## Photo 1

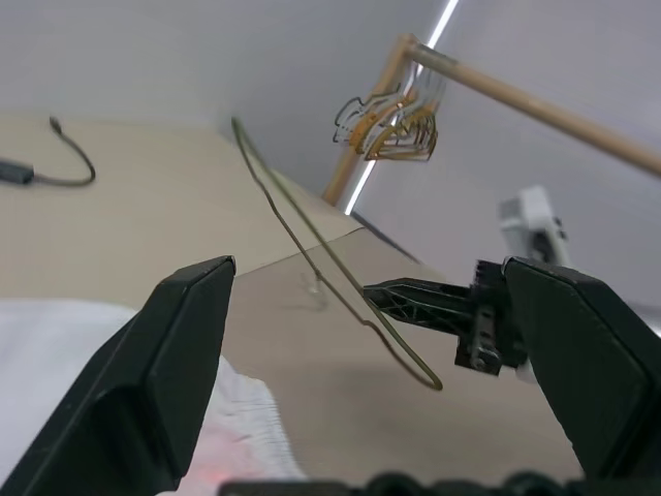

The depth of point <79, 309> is 253mm.
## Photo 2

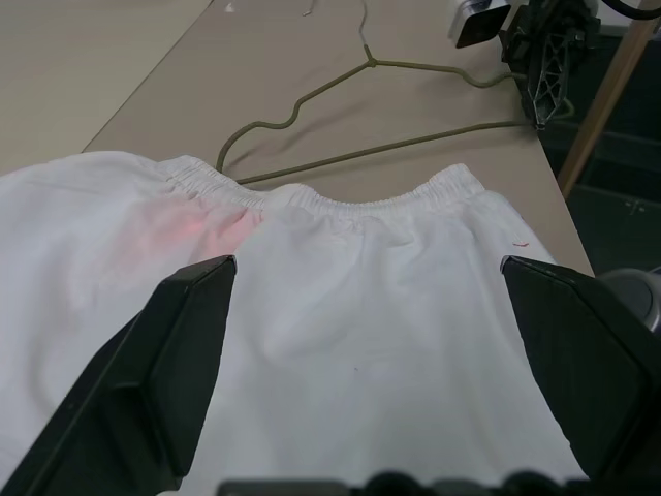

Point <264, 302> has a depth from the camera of 212mm.
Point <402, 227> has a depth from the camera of 248mm.
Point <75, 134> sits 357mm from the camera.
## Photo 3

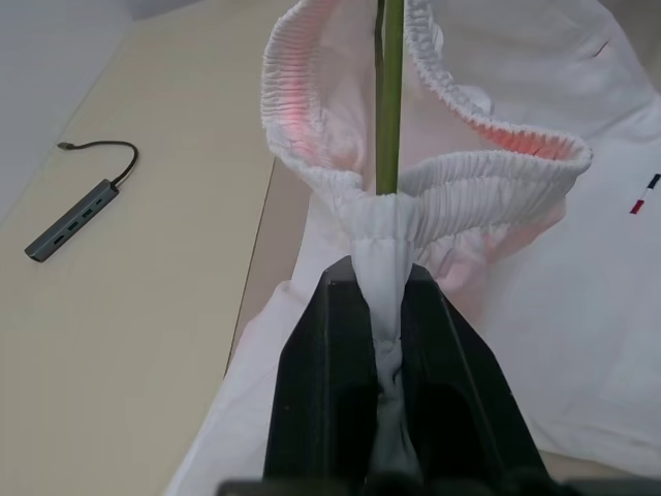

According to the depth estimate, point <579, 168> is 90mm from the camera.
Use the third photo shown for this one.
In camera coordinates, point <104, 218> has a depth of 438mm.
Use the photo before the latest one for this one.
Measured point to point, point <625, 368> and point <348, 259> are 172mm apart.
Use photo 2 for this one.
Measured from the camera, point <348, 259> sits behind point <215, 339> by 143mm.
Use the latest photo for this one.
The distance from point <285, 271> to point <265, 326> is 53mm.
